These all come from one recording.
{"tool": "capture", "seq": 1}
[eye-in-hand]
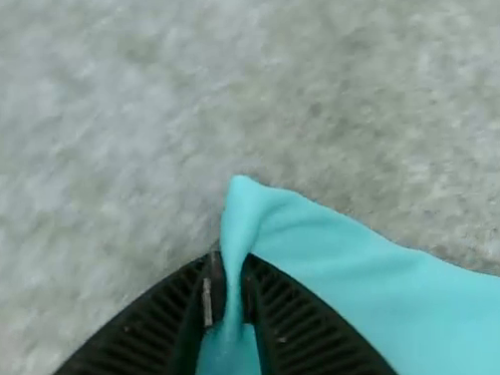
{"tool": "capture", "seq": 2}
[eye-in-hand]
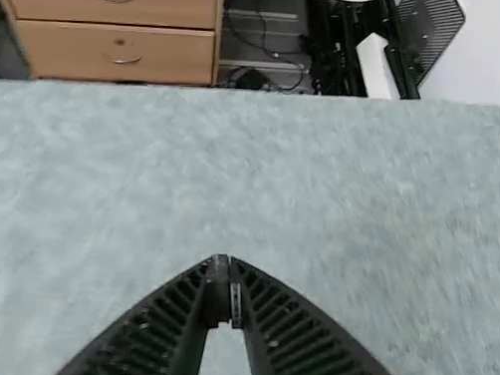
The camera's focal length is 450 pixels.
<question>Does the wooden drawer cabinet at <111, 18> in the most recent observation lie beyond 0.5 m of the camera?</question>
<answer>Yep.</answer>
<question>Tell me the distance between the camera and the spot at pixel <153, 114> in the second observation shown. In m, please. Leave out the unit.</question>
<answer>0.457</answer>
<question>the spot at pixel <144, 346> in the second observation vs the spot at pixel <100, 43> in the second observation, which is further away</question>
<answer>spot at pixel <100, 43> in the second observation</answer>
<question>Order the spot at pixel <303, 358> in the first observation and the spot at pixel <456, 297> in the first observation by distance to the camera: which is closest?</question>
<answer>spot at pixel <303, 358> in the first observation</answer>
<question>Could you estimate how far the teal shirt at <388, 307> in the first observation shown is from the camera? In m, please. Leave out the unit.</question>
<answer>0.136</answer>
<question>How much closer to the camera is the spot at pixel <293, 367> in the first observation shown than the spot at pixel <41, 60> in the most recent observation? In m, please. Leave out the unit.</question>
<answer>1.166</answer>
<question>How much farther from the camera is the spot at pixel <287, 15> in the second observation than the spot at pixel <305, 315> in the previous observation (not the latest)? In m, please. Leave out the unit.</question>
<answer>1.443</answer>
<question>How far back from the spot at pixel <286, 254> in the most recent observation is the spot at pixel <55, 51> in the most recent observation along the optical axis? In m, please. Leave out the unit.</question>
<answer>0.836</answer>
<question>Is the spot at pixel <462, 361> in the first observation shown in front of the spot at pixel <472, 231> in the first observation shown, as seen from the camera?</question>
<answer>Yep.</answer>
